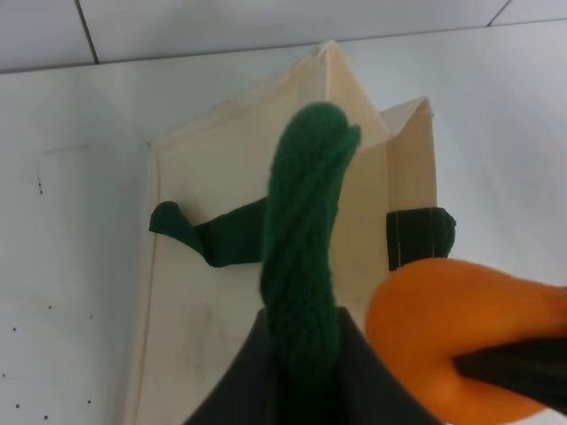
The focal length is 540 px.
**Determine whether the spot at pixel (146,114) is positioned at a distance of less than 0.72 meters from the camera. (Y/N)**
Y

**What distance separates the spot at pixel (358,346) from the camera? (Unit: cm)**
10.0 centimeters

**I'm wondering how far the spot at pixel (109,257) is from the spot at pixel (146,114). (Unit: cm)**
13.5 centimeters

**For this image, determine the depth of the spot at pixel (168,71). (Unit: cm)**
51.0 centimeters

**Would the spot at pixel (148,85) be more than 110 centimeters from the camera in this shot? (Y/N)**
N

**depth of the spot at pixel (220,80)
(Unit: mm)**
517 millimeters

